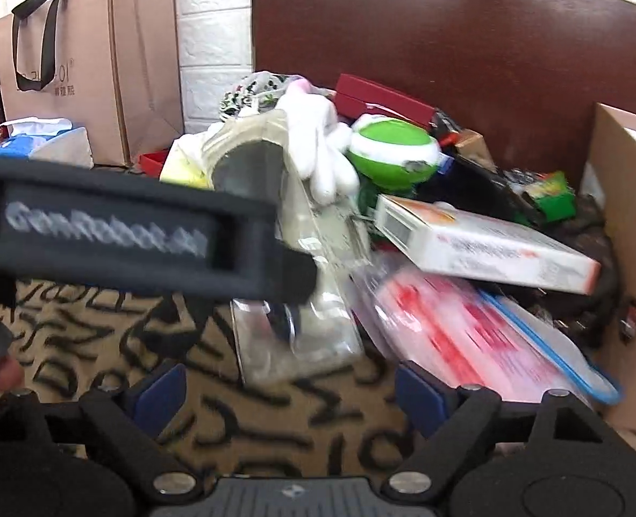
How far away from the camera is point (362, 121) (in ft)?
0.897

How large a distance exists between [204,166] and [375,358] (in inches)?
5.79

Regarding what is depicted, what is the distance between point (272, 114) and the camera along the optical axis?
0.253 metres

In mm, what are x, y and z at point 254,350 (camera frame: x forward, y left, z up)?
(188, 30, -44)

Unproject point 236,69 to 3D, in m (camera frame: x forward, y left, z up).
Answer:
(0.458, 0.099, 0.239)

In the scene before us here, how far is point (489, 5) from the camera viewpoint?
0.301 metres

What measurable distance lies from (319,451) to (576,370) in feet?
0.377

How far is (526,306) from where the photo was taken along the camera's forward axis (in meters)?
0.190

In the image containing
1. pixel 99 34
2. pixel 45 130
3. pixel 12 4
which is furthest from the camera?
pixel 12 4

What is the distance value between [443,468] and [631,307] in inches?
7.27

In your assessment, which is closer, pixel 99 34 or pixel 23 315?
pixel 23 315

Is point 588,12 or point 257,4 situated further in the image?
point 257,4

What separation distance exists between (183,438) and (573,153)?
40.1cm

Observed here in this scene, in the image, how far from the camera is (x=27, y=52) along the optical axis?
40.5 cm

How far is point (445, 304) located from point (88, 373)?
0.186m

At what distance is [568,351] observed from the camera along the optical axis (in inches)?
5.72

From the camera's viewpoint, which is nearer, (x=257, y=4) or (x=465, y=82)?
(x=465, y=82)

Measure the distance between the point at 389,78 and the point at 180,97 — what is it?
0.961 ft

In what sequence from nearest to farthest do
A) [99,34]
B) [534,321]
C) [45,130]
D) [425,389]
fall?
[425,389]
[534,321]
[99,34]
[45,130]

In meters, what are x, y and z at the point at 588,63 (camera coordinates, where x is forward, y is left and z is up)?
(0.282, -0.259, 0.185)

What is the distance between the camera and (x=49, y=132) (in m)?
0.403

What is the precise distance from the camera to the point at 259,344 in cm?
18.7

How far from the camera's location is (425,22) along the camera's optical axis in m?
0.337
